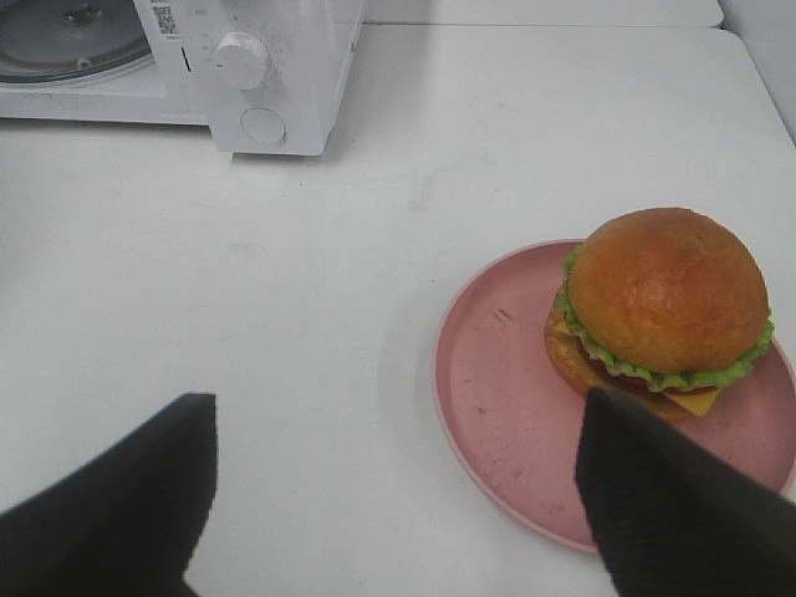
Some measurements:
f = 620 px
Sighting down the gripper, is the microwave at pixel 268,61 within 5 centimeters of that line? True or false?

False.

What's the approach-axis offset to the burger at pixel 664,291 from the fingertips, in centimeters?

Approx. 18.8 centimeters.

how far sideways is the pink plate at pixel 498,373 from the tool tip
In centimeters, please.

Right: 7.0 centimeters.

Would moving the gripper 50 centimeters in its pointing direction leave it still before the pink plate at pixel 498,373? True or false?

False.

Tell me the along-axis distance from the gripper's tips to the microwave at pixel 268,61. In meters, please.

Approx. 0.374 meters.

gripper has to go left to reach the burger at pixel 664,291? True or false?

False.

